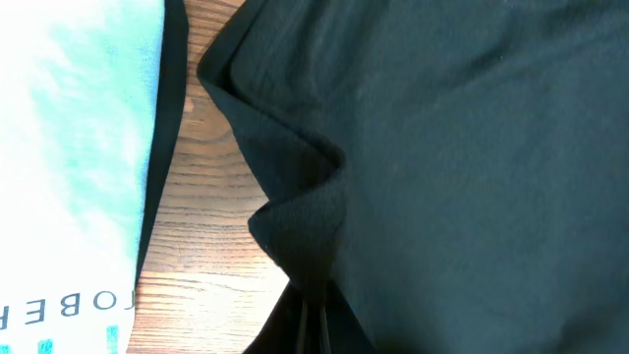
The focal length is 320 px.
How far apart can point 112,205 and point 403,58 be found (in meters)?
0.197

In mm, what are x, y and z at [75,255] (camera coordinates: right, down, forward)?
(-144, 47, 190)

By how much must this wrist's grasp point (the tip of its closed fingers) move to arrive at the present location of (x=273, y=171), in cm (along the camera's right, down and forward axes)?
(-2.5, -3.8, 10.7)

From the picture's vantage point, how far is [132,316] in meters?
0.215

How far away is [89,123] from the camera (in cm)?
16.8

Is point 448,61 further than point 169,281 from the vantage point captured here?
No

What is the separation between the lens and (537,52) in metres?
0.207

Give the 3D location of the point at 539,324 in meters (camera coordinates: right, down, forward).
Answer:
(0.213, 0.140, 0.301)

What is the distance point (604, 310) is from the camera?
0.303 metres

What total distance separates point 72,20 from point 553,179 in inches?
12.64

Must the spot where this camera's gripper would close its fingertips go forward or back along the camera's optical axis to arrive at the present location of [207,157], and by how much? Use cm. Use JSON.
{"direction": "forward", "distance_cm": 10.2}

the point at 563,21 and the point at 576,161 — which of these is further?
the point at 576,161

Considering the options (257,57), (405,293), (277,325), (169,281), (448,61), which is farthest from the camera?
(405,293)

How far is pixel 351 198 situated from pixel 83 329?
0.195m

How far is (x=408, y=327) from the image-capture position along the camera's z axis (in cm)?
27.2

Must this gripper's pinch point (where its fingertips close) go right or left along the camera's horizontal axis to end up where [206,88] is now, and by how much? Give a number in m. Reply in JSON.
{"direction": "left", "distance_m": 0.060}

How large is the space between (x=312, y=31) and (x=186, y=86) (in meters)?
0.078

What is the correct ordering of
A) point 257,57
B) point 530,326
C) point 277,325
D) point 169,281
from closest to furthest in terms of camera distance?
point 277,325
point 257,57
point 169,281
point 530,326

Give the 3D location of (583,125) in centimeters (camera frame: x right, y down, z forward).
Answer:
(19.6, -3.8, 23.0)

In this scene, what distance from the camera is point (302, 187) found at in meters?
0.206

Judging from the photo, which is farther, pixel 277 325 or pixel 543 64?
pixel 543 64

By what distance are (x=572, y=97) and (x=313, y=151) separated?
0.616 ft

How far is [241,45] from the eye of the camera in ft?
0.584

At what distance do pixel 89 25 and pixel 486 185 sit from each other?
262mm

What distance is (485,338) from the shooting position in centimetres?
29.4

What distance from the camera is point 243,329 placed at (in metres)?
0.250

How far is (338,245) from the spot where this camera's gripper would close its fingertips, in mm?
135
